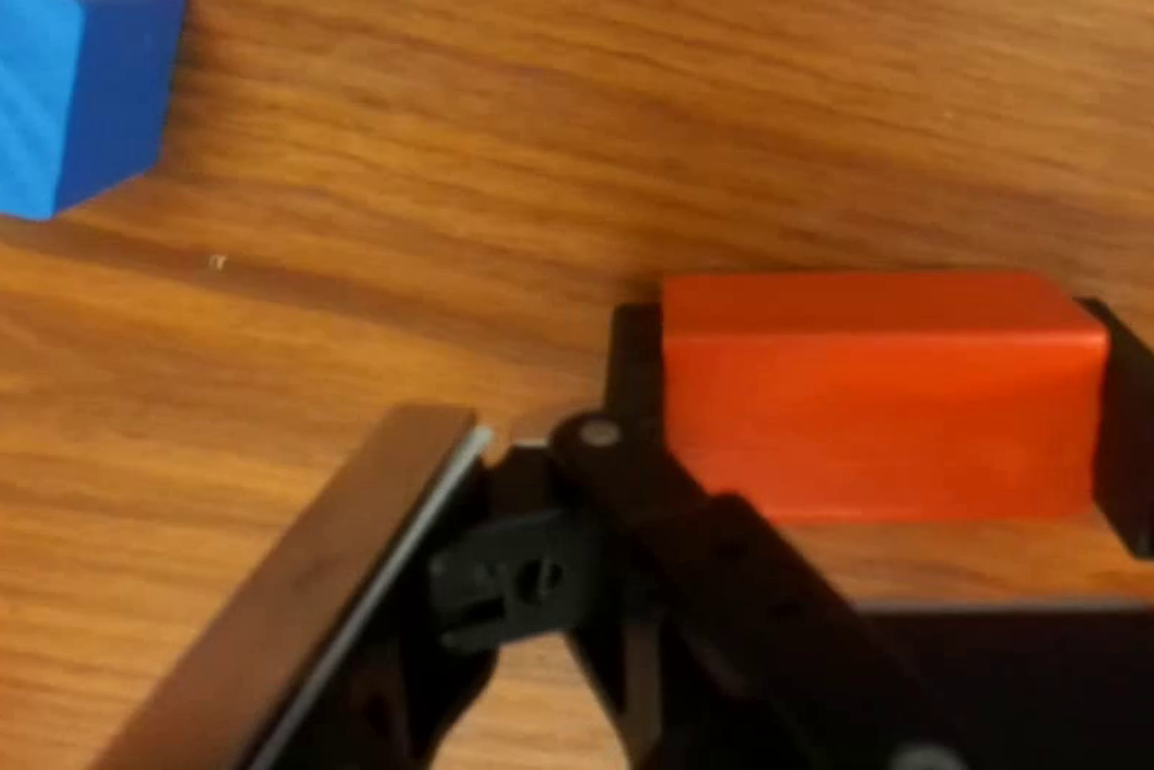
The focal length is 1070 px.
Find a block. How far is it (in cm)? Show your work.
Position in the image: (885, 427)
Opposite edges: (884, 273), (889, 521)
Size in pixels = √((889 − 884)² + (521 − 273)²) = 248 px
Real size ≈ 3.6 cm
Depth = focal length × real size / size in pixels = 1070 × 3.6 / 248 = 15.5 cm
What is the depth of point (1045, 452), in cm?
14.6
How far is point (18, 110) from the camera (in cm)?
13.6
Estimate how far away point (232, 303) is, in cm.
17.0
